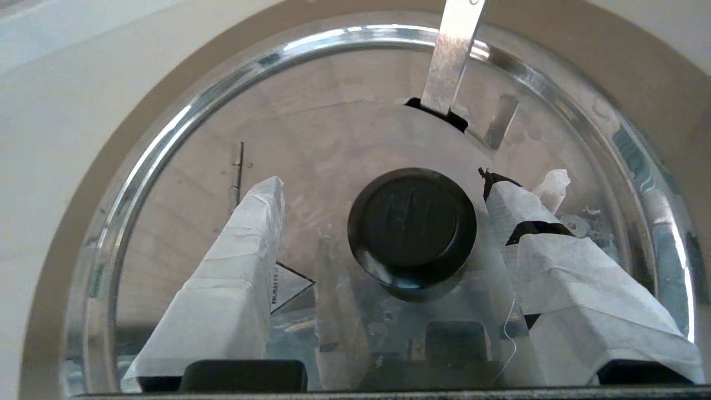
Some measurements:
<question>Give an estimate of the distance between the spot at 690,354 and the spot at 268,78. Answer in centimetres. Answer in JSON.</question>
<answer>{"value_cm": 20}</answer>
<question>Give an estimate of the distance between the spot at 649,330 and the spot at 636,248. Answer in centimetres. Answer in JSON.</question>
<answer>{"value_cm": 7}</answer>
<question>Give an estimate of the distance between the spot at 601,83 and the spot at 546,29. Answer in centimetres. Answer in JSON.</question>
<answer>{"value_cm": 4}</answer>
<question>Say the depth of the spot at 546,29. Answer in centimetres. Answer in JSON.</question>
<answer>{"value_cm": 17}</answer>
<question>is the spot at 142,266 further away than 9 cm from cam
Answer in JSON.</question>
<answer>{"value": true}</answer>
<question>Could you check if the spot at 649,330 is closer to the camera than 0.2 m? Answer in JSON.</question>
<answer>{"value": true}</answer>
